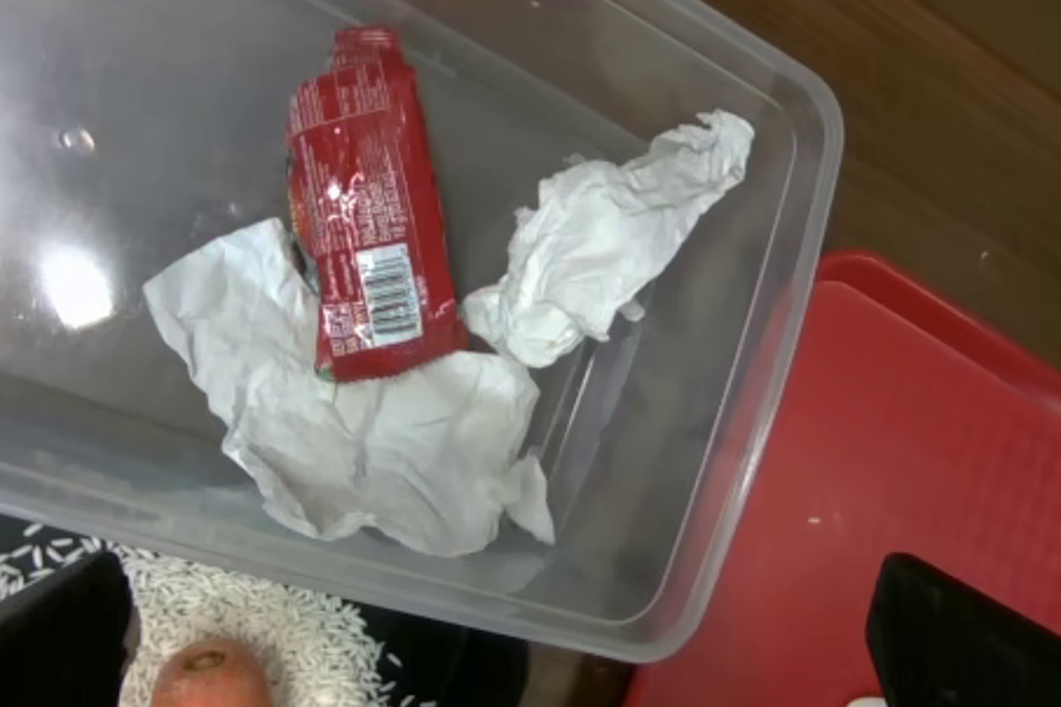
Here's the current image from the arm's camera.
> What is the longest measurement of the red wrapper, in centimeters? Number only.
11
